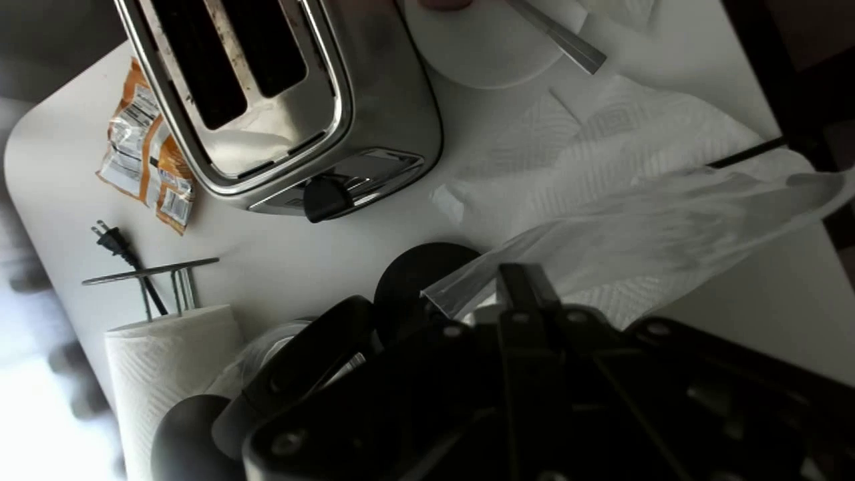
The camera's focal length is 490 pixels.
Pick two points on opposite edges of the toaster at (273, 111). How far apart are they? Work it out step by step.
Actual span ≈ 22.5 cm
Edge pixels: (162, 111), (437, 111)
Span in pixels = 437 - 162 = 275 px
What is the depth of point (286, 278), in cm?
54.5
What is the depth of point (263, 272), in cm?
55.1
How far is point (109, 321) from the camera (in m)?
0.612
